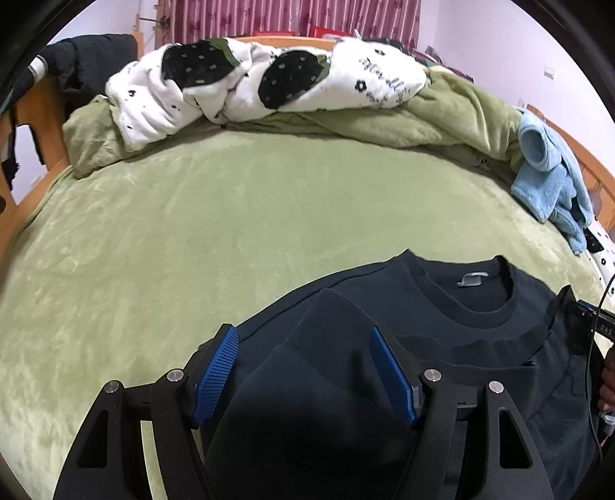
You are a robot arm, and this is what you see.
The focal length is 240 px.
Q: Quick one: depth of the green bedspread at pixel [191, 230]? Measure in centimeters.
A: 23.5 centimeters.
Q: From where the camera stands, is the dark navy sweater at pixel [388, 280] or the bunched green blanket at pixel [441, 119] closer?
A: The dark navy sweater.
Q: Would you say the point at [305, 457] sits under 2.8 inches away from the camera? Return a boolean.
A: False
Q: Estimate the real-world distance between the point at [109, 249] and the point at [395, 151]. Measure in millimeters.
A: 533 millimeters.
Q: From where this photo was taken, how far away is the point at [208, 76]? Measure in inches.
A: 11.9 inches.
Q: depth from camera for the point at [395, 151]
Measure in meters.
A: 0.436 meters.
